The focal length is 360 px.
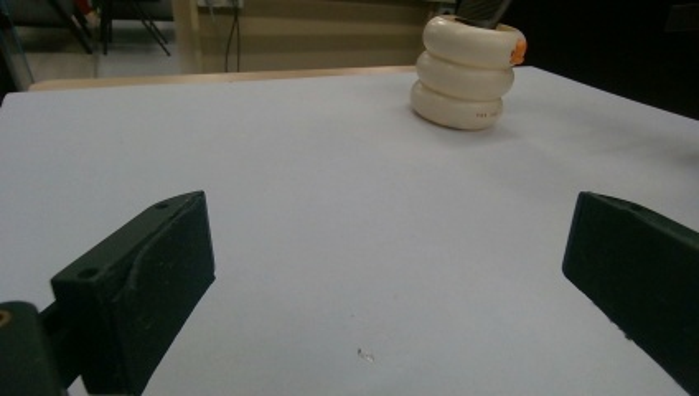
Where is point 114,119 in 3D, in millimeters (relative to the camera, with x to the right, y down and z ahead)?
(-202, -68, 305)

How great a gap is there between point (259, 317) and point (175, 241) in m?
0.099

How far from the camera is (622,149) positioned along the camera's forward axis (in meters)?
0.398

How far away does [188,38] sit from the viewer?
1512 millimetres

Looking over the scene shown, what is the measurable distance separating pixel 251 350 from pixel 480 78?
31.4 centimetres

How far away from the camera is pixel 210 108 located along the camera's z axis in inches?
13.82

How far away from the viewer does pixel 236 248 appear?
7.78 inches

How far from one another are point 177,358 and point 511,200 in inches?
9.62

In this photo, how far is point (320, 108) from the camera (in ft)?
1.265

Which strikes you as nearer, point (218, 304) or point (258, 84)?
point (218, 304)

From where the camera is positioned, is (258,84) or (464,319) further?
(258,84)

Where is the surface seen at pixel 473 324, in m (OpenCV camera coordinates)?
(0.061, 0.062, 0.175)

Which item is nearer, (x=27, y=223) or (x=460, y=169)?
(x=27, y=223)

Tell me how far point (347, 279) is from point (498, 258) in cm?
9.7

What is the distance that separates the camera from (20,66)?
1360 mm

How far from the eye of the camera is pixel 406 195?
26.4cm

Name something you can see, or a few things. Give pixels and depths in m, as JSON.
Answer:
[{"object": "holder", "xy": [465, 70], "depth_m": 0.347}]

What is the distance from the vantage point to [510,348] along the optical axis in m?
0.166
